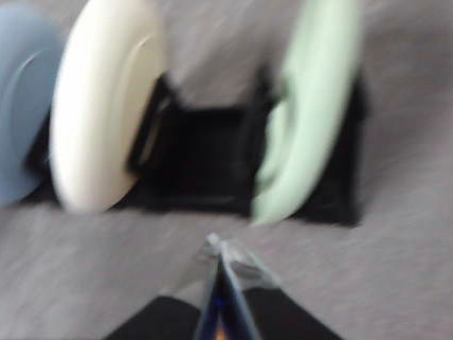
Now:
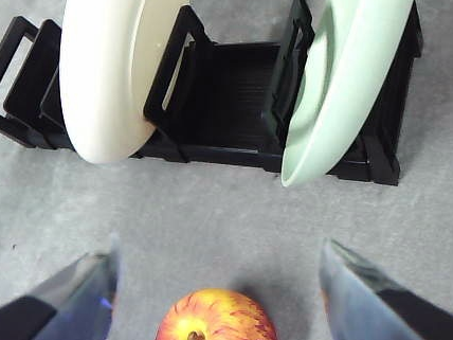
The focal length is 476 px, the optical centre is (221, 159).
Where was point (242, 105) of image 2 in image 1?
[216, 160]
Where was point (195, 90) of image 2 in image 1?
[173, 147]
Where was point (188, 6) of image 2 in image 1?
[164, 76]
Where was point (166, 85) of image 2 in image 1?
[148, 141]
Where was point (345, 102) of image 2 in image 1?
[310, 147]
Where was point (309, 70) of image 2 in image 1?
[272, 131]
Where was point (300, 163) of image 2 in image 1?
[273, 201]
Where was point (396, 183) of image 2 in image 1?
[356, 225]
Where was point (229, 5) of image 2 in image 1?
[201, 74]
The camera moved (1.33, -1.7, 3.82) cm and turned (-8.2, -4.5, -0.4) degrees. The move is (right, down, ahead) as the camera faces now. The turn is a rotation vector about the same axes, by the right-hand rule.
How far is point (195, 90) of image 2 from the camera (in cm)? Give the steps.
In image 1: (173, 147)
Lens distortion: small
Without the rotation = (173, 147) rotated by (8.2, 4.5, 0.4) degrees = (211, 78)
Disparity in x = 211 - 195 = 16 px
Pixels from centre = 211 - 221 = -10 px
Depth = (focal length × move right - pixels from centre × move ahead) / disparity = (476 × 1.33 - (-10) × 3.82) / 16 = (633.08 - (-38.2)) / 16 = 671.28 / 16 = 42.0 cm
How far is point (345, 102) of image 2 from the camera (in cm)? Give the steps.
In image 1: (310, 147)
Lens distortion: small
Without the rotation = (310, 147) rotated by (8.2, 4.5, 0.4) degrees = (351, 78)
Disparity in y = 78 - 102 = -24 px
Pixels from centre = 78 - 159 = -81 px
Depth = (focal length × move down - pixels from centre × move ahead) / disparity = (476 × (-1.7) - (-81) × 3.82) / (-24) = (-809.2 - (-309.42)) / (-24) = -499.78 / (-24) = 20.8 cm
